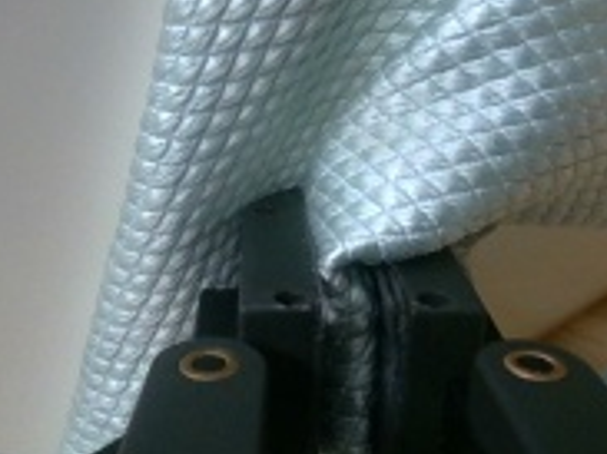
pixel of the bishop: no bishop in this image
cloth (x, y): (386, 57)
